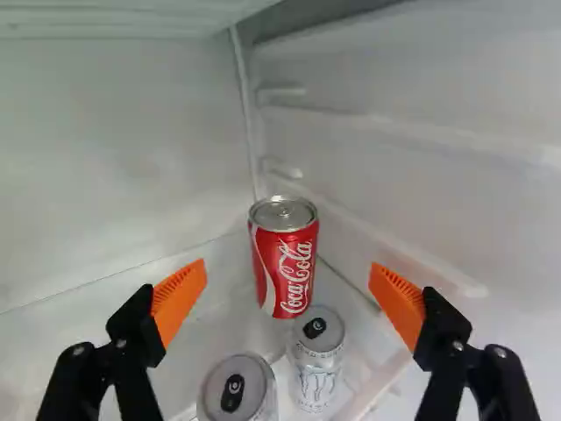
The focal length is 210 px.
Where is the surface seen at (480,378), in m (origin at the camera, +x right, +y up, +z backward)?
(0.093, -0.077, -0.098)

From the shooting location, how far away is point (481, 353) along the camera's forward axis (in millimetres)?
104

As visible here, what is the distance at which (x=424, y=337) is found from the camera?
0.364ft

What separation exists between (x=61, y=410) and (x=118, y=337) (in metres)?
0.030

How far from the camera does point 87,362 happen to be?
0.094 meters

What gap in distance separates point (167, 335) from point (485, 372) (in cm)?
16.8

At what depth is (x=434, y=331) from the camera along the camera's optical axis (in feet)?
0.354

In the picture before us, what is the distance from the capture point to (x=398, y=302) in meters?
0.138

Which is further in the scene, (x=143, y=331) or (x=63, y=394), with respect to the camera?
(x=143, y=331)

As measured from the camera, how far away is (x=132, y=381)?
8.6 cm

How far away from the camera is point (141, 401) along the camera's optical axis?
0.079m

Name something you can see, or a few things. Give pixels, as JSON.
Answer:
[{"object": "red cylindrical can", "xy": [286, 257]}]

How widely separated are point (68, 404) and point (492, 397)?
0.577 ft

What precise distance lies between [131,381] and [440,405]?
0.124 meters

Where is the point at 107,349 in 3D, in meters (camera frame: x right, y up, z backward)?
(-0.090, -0.065, -0.103)

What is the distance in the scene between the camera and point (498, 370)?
0.089m
